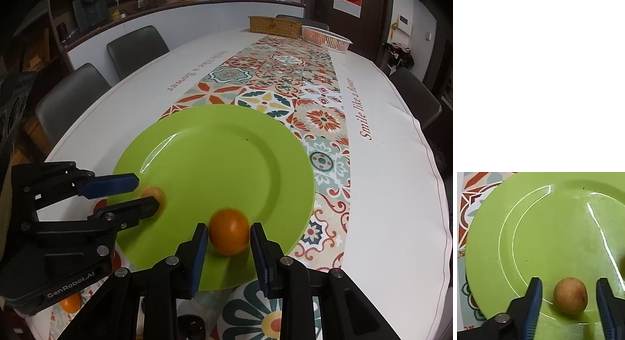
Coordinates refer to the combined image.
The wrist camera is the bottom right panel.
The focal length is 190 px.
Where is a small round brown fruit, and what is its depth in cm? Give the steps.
Location: (569, 295)
Edge pixels: (553, 297), (587, 297)
Size in the image = 587 - 553 = 34 px
True size ~ 2.5 cm
Distance = focal length * true size / size in the image = 190 * 2.5 / 34 = 14.0 cm
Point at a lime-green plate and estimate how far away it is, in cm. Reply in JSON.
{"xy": [555, 225], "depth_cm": 19.1}
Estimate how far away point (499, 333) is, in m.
0.069
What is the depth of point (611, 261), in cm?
17.2
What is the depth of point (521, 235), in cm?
18.2
